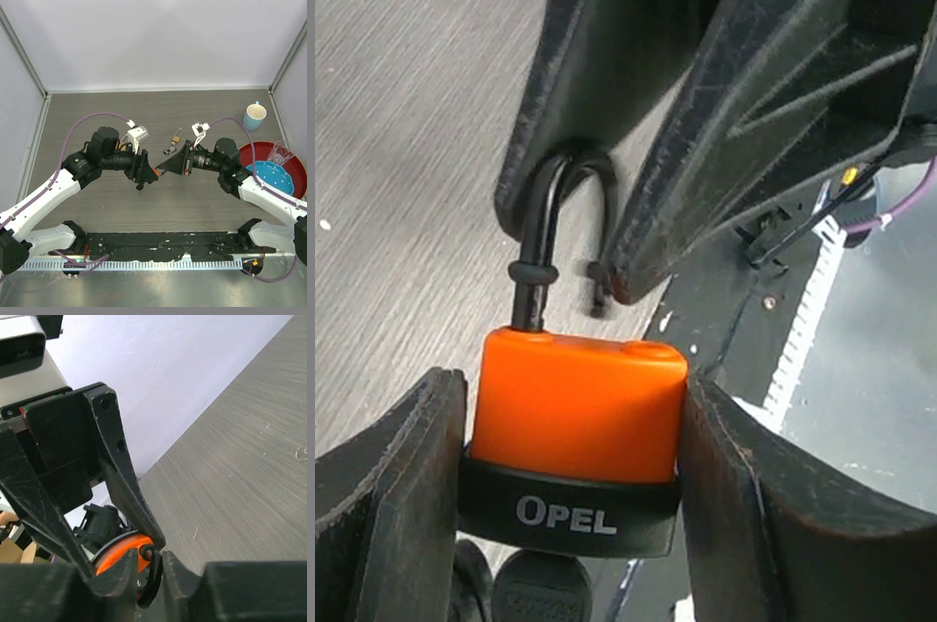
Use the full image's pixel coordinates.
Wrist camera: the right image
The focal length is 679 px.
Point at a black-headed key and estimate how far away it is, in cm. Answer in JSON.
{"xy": [534, 606], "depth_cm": 13.2}
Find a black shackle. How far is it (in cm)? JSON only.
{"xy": [546, 224], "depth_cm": 13.7}
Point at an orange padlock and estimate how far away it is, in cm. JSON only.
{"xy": [580, 405], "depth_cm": 13.0}
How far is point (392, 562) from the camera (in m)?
0.082
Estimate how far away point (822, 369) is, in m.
0.503
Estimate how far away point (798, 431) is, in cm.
48.2
